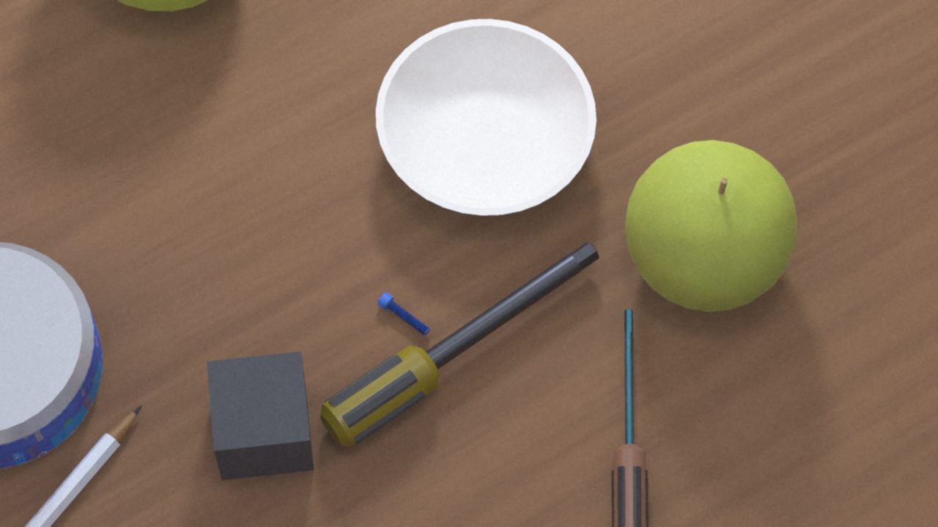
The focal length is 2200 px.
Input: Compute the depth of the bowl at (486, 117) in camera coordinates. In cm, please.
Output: roughly 91.6 cm
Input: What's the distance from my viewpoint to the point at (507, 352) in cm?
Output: roughly 87.9 cm
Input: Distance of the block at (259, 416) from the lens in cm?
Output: roughly 82.7 cm
